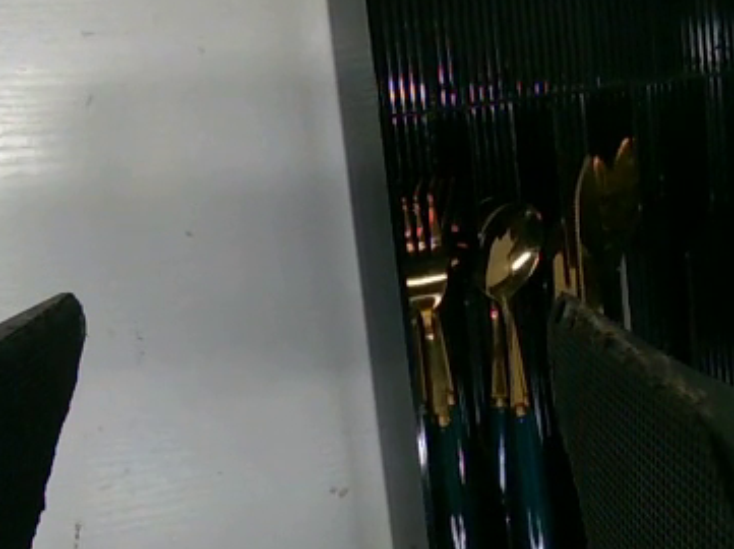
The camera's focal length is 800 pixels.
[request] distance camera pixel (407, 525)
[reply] I'd say 0.376 m.
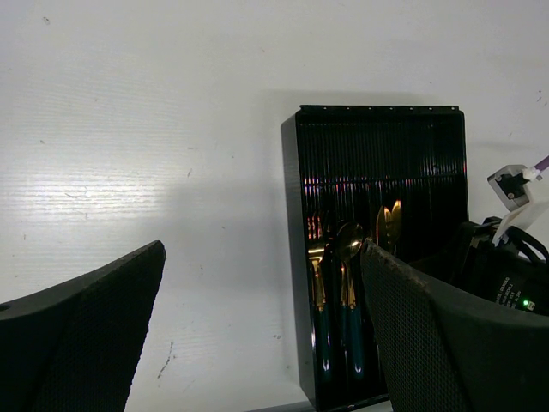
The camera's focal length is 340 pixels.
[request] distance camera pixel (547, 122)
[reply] I'd say 0.511 m.
